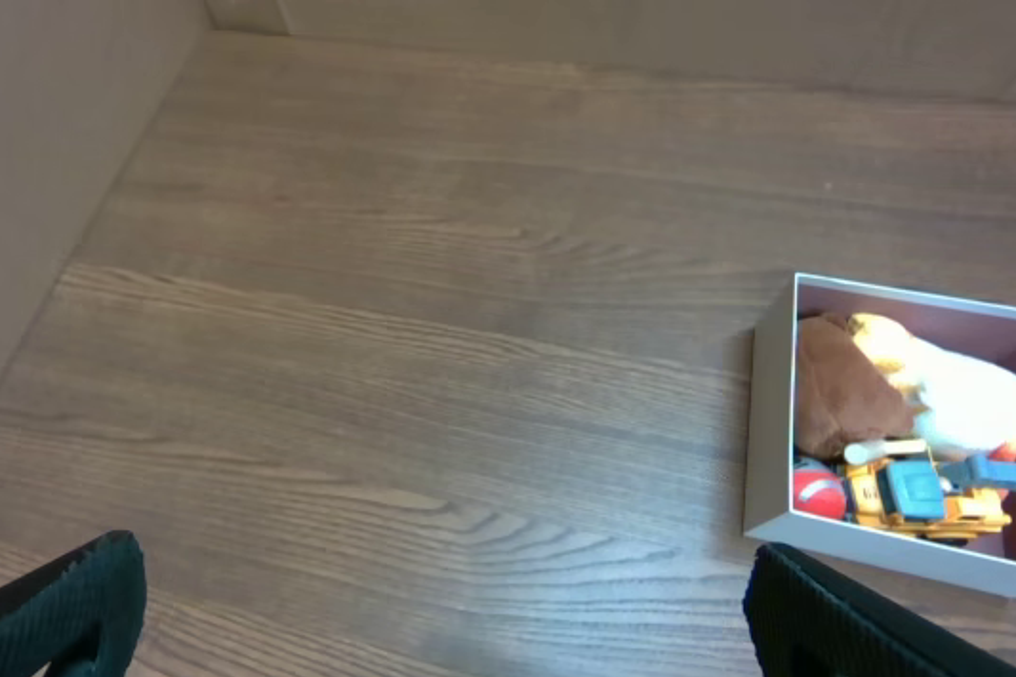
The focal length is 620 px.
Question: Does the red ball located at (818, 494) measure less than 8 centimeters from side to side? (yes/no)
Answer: yes

